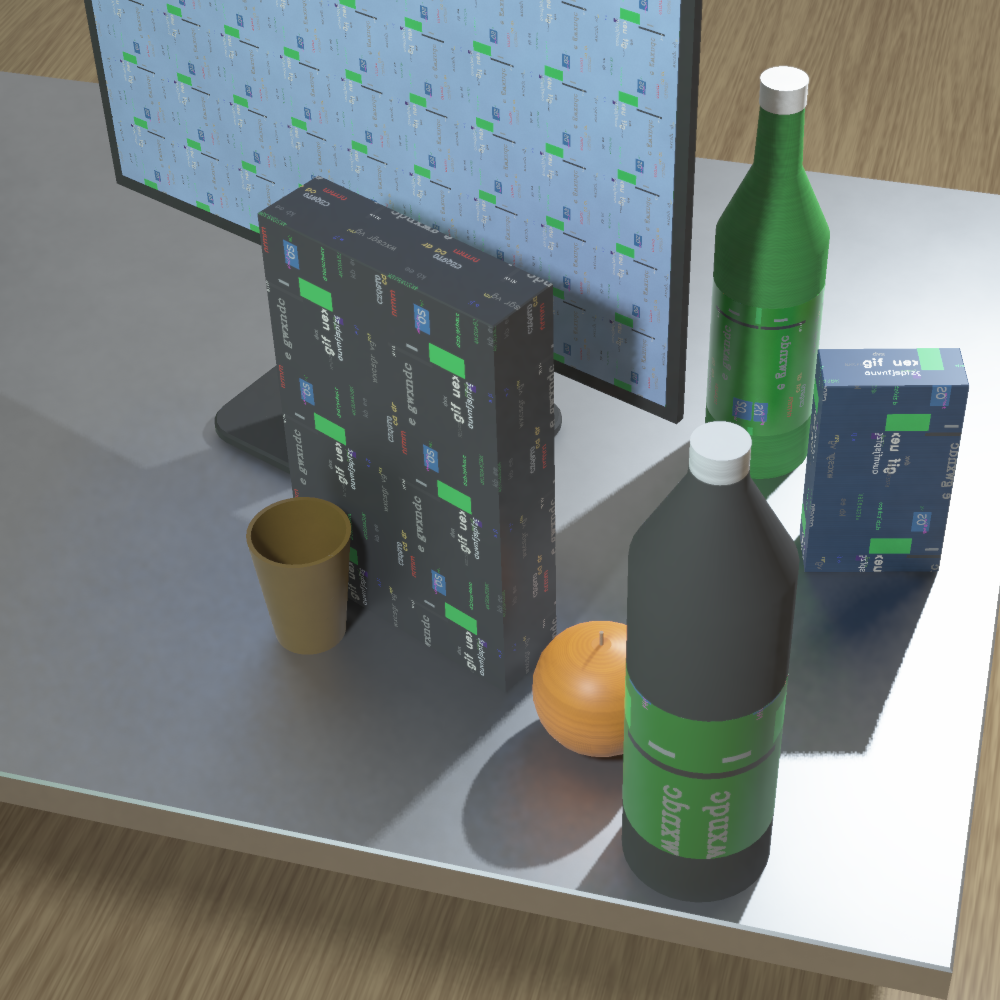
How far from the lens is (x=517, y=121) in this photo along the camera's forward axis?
1221 mm

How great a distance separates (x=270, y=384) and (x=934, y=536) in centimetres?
50.8

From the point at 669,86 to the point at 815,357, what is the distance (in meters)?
0.311

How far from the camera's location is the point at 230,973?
1.908 metres

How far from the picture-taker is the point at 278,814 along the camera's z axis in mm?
1212

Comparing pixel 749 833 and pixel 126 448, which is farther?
pixel 126 448

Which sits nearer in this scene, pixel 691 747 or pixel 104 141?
pixel 691 747

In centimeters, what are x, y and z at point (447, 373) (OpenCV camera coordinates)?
(-3.0, -7.2, 113.8)

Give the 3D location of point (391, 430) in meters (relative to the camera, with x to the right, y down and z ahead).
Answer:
(-0.065, -0.042, 1.207)

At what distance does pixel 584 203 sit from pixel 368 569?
11.00 inches

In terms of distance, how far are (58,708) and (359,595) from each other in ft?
0.685

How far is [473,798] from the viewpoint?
1218 mm

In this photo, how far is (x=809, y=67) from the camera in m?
3.149

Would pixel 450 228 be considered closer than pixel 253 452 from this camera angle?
Yes

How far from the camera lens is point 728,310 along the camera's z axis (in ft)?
4.424

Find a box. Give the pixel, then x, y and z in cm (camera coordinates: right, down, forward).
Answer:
(881,458), at (24.6, -2.7, 128.8)

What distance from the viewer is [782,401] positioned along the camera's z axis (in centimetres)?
138.5

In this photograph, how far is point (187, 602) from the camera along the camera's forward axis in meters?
1.351
